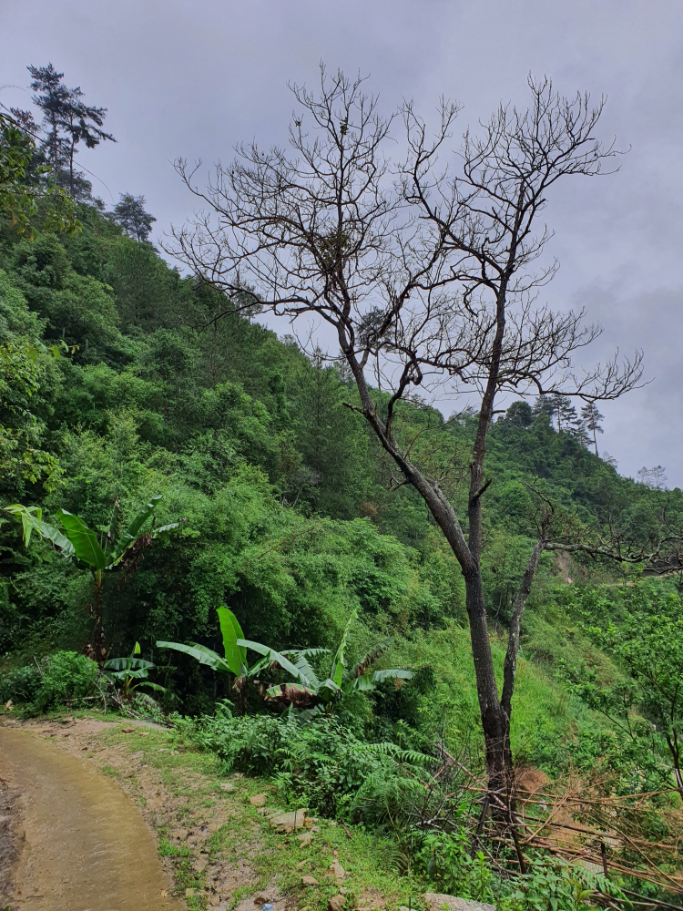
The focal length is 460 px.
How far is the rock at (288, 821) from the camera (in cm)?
355.1
